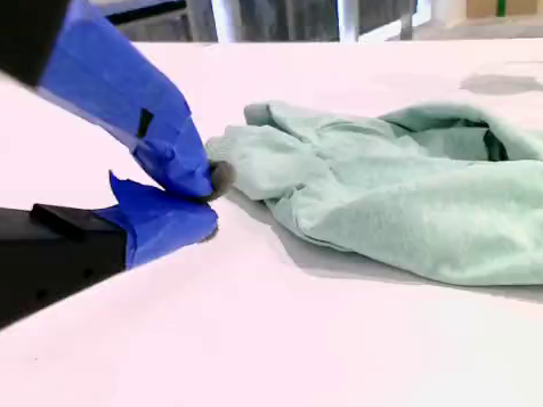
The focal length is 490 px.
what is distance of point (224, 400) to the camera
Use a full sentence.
Looking through the camera, point (224, 400) is about 6.1 inches away.
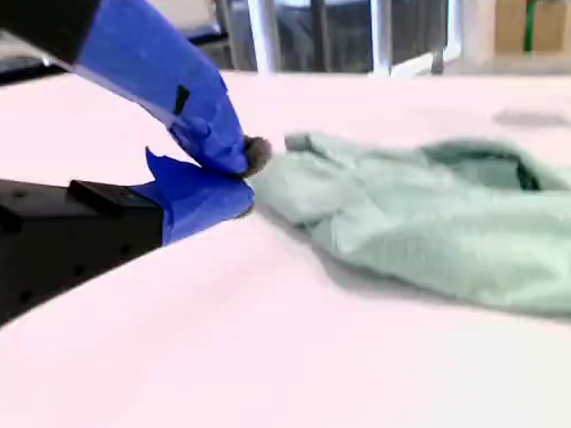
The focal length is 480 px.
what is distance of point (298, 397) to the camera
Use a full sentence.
Looking through the camera, point (298, 397) is about 6.1 inches away.
